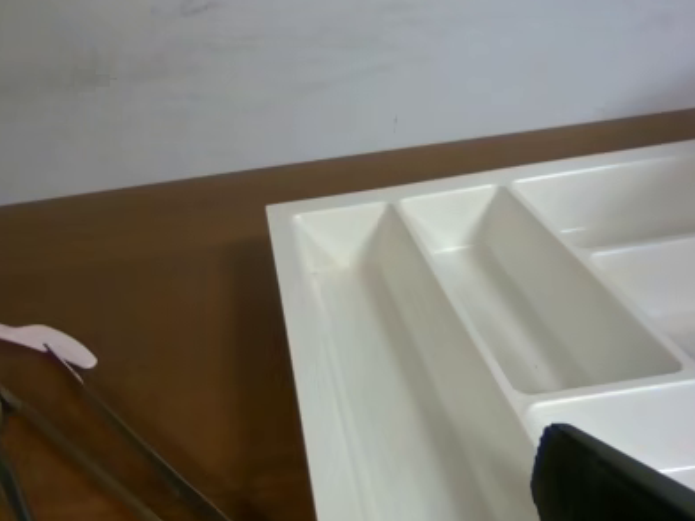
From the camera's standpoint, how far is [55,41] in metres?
0.52

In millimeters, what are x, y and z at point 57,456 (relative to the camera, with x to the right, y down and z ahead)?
(-164, 111, 306)

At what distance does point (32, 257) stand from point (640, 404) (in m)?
0.47

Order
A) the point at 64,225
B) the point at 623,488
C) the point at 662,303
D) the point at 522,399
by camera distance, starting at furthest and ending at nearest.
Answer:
1. the point at 64,225
2. the point at 662,303
3. the point at 522,399
4. the point at 623,488

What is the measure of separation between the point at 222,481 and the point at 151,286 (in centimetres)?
19.9

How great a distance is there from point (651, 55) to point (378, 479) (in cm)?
54.6

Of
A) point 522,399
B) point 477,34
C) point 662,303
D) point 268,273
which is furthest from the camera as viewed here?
point 477,34

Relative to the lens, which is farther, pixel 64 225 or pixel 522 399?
pixel 64 225

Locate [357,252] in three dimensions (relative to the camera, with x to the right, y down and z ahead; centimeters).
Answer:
(0.6, -0.6, 43.8)

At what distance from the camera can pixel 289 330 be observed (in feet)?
1.03

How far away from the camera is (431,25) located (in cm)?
57.5

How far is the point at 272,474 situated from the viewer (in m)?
0.29

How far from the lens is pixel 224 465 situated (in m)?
0.30

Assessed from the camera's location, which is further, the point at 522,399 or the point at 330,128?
the point at 330,128

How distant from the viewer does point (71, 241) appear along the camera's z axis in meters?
0.51

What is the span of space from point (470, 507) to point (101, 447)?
198 millimetres

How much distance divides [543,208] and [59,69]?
0.46 meters

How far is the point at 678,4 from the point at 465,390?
50.6 centimetres

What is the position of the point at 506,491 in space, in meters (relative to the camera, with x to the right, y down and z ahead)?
(0.070, 0.104, 0.271)

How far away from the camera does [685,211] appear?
474 millimetres

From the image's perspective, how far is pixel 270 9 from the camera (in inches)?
21.30

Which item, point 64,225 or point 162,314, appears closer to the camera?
point 162,314

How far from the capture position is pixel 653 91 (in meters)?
0.65
